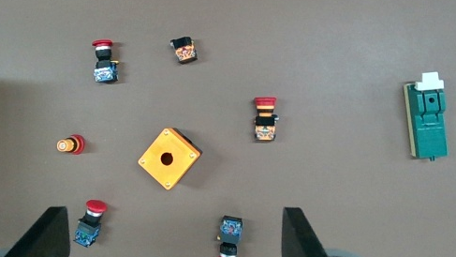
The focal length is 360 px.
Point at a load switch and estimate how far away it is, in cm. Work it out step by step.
Position in the image: (426, 117)
Edge pixels: (423, 73), (429, 158)
Size in pixels = sqrt((429 - 423)**2 + (158 - 73)**2) = 85 px
Physical size ~ 13.6 cm
Distance from the camera = focal length * physical size / size in pixels = 360 * 13.6 / 85 = 57.6 cm
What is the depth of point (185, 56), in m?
0.65
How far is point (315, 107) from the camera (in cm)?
63.7
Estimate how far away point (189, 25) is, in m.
0.69
